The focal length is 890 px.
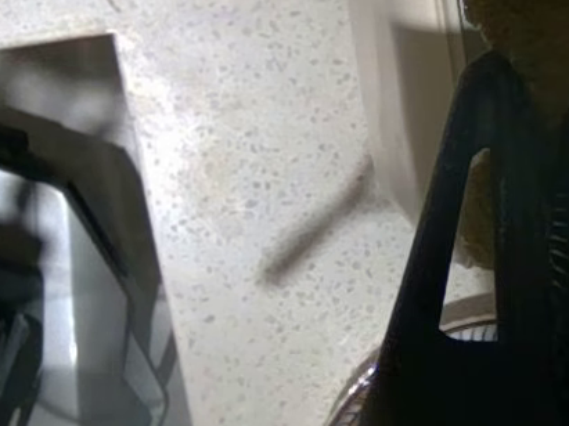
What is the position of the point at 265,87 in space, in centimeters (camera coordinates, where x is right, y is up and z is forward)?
(-0.7, 5.6, 40.3)

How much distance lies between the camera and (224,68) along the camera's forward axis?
1.318 ft

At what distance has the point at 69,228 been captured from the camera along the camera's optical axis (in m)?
1.049

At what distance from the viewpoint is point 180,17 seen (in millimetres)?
397

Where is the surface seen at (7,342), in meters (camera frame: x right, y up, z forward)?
(-0.297, -0.139, 1.086)

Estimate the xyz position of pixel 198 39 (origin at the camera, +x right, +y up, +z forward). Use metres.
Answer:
(-0.036, 0.076, 0.399)

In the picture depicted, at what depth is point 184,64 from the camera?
1.316 feet

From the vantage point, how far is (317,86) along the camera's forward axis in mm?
403

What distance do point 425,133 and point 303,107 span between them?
6.62 inches

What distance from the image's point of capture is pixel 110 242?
3.540 feet

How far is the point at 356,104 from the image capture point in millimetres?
405

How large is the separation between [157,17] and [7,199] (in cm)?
68.6

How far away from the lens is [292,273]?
42.1 cm

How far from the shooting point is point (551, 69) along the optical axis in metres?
0.099
